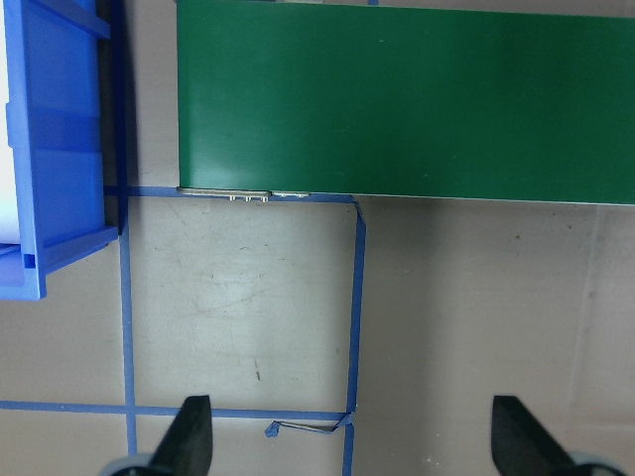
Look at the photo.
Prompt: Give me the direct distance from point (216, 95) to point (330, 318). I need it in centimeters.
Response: 24.7 centimeters

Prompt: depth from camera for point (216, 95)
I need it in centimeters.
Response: 37.5 centimeters

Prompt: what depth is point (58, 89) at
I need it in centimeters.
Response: 36.5 centimeters

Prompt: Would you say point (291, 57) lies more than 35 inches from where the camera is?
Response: No

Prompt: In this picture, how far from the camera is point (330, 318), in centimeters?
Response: 48.3 centimeters

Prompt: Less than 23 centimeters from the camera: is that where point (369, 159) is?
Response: No

